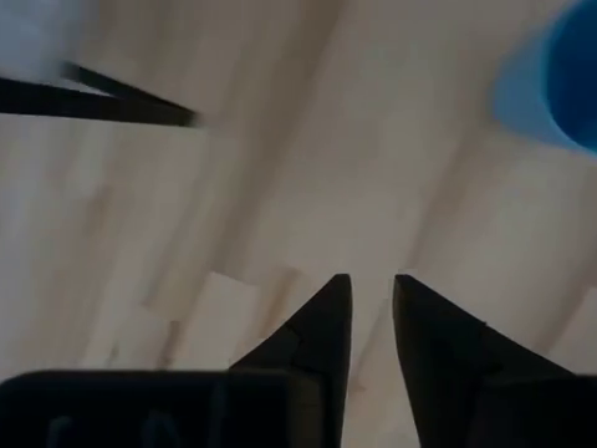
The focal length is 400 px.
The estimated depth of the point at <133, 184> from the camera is 308 millimetres.
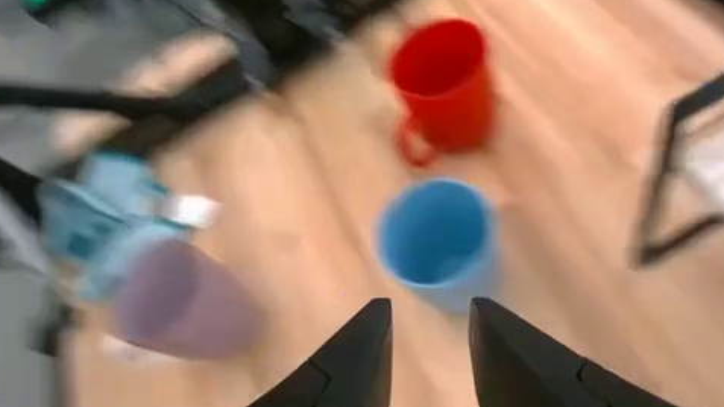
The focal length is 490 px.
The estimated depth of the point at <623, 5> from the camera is 481 millimetres.
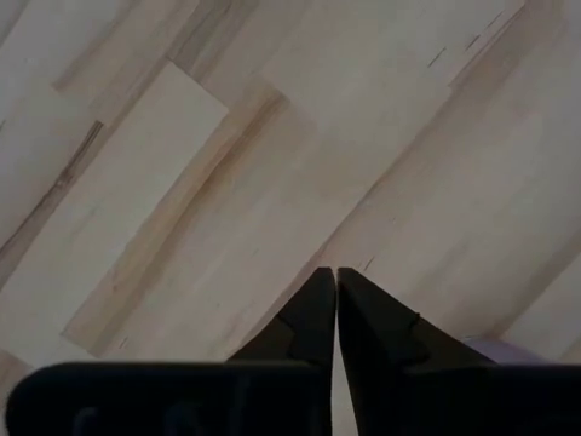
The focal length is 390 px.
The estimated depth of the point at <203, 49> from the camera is 216 millimetres.
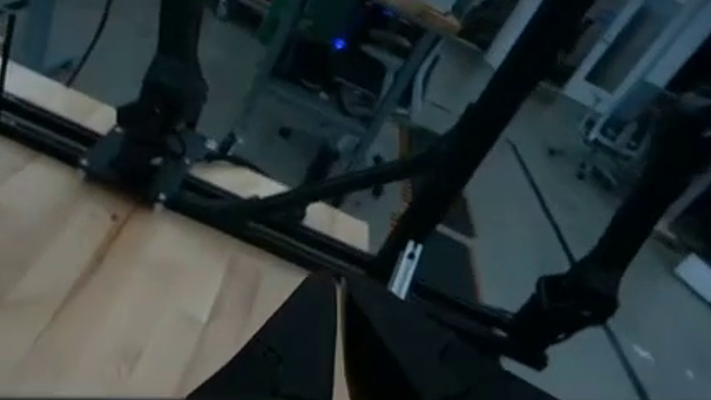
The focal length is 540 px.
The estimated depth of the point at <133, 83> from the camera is 2622 millimetres.
